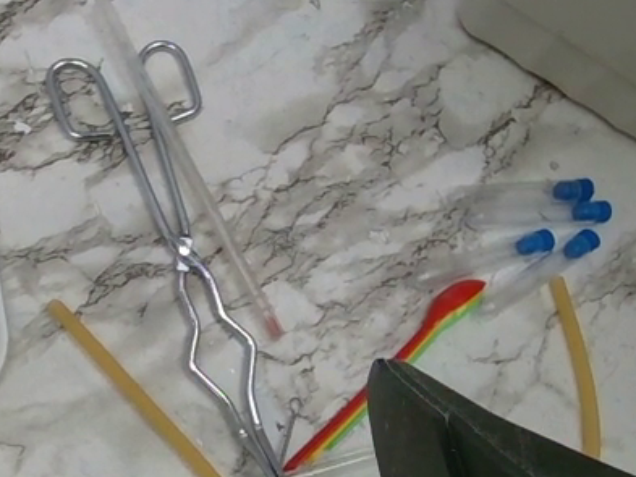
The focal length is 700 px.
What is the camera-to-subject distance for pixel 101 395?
12.05 inches

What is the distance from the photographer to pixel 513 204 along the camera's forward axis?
412 millimetres

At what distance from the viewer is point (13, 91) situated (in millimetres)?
344

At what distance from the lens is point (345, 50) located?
0.41 m

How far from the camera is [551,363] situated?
38.5 cm

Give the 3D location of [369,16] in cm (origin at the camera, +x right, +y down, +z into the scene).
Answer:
(2.8, -12.9, 42.9)

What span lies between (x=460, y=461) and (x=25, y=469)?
0.799 feet

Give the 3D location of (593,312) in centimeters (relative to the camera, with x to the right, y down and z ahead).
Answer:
(14.6, 4.1, 40.5)

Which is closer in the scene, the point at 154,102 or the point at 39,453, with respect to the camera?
the point at 39,453

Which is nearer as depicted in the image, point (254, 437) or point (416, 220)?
point (254, 437)

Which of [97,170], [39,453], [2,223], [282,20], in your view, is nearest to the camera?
[39,453]

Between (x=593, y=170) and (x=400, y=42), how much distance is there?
13.4 centimetres

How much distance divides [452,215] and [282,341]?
4.79 inches

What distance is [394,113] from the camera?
16.13 inches

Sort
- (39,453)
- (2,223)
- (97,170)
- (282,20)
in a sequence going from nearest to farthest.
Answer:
(39,453), (2,223), (97,170), (282,20)

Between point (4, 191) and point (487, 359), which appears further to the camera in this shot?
point (487, 359)

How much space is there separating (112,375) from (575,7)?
0.959 feet

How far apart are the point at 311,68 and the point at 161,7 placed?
3.55 inches

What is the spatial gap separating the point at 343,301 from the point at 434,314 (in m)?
0.05

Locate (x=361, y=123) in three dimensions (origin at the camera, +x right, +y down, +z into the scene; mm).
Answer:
(22, -63, 401)

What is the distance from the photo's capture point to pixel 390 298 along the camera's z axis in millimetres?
369

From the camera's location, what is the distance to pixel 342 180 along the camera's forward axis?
15.16 inches

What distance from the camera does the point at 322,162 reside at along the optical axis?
0.39m
